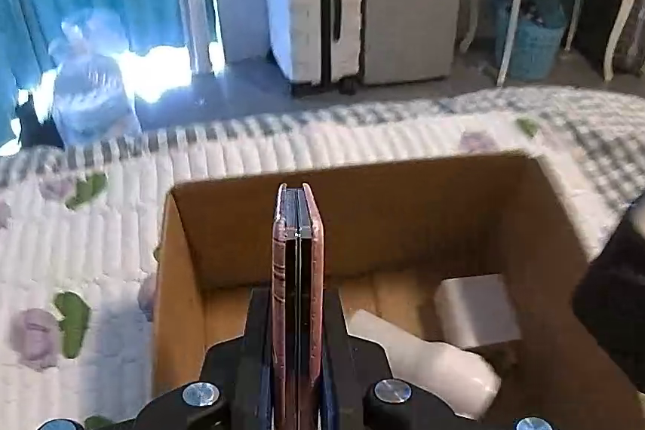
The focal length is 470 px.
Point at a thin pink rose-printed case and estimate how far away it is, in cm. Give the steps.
Location: (297, 274)
Opposite edges: (271, 342), (321, 342)
Size in the image = 321 − 271 = 50 px
Physical size ≈ 1.0 cm
Distance from the camera = focal length × physical size ÷ size in the image = 470 × 1.0 ÷ 50 = 9.4 cm
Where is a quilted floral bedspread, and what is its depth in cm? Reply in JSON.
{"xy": [7, 296], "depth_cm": 29.3}
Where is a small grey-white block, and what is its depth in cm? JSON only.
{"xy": [478, 311], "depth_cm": 27.6}
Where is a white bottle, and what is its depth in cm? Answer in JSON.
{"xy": [429, 357], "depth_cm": 24.3}
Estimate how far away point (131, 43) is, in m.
1.92
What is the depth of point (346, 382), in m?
0.08
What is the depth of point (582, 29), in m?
2.01
